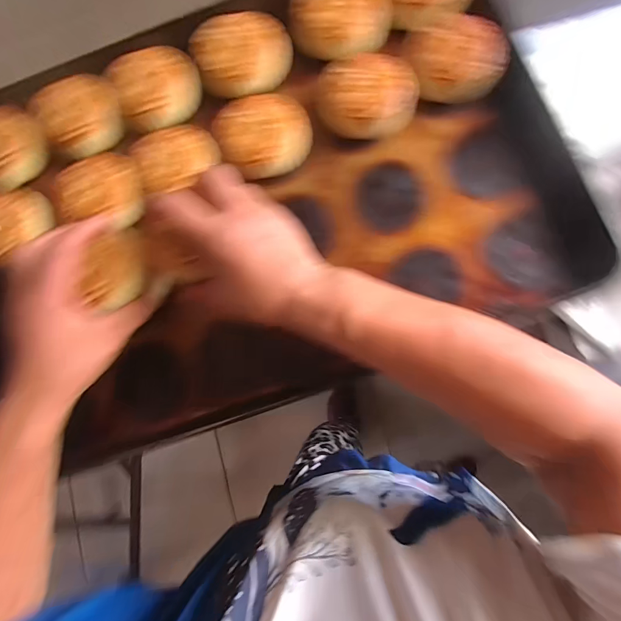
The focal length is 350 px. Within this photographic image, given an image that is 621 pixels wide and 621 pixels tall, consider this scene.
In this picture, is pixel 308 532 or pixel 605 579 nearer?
pixel 605 579

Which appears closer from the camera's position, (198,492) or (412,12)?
(412,12)

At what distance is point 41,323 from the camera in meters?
0.260

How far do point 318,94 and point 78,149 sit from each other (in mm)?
254

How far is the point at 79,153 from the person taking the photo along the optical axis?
36.7cm

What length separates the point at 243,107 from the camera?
0.338 meters

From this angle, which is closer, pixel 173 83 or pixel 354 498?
pixel 354 498

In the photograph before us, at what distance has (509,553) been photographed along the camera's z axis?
0.738 feet

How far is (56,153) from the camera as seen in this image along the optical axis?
372 mm

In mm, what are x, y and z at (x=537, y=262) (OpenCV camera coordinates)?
(200, -43, 309)

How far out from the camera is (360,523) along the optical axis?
0.279 m

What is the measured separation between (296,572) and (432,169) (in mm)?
359

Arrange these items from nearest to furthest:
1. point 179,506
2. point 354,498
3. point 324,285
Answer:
point 324,285, point 354,498, point 179,506

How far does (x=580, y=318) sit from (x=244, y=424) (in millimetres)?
1128

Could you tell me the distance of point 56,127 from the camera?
358mm

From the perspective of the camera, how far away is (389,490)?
33.3 centimetres

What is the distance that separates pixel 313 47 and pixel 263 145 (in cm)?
12.0

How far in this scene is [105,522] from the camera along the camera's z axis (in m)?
1.323

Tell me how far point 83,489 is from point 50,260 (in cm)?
138.6

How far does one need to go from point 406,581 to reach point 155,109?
460 millimetres

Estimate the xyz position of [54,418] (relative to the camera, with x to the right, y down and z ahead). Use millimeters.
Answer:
(-187, 79, 256)

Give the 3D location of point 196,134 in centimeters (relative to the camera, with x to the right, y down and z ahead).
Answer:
(-11.4, -17.6, 35.1)

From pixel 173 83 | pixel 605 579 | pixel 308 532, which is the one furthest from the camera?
pixel 173 83
